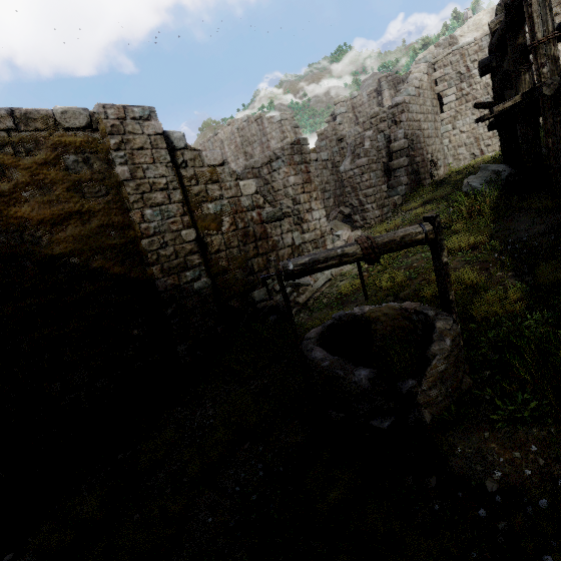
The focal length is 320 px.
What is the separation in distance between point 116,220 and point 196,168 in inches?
103

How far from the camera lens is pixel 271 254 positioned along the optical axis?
1037 centimetres

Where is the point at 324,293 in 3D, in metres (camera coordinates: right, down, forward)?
(1.25, 0.35, 9.12)

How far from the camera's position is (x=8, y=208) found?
6.16 m

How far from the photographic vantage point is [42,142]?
653 cm

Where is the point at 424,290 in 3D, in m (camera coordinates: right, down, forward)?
(2.90, 0.18, 6.38)

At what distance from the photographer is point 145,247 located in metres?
7.44

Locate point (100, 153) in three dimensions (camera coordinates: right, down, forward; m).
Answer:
(-4.01, -2.84, 7.19)

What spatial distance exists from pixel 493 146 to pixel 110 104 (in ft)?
68.9

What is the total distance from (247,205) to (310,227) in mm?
2475

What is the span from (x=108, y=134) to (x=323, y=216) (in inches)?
279

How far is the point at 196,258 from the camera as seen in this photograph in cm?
828

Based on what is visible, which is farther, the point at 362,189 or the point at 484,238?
the point at 362,189

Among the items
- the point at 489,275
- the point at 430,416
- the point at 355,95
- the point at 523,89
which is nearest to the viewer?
the point at 430,416

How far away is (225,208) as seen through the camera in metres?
9.28

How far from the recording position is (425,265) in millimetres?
7265

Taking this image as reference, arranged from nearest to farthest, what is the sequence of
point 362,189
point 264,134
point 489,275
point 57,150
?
1. point 489,275
2. point 57,150
3. point 362,189
4. point 264,134

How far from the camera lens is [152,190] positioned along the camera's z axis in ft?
24.9

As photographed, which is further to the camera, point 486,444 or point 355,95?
point 355,95

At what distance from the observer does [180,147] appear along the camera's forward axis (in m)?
8.40

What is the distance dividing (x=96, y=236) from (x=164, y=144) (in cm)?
274

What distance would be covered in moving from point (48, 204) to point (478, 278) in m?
8.25

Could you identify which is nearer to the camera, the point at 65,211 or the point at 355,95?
the point at 65,211
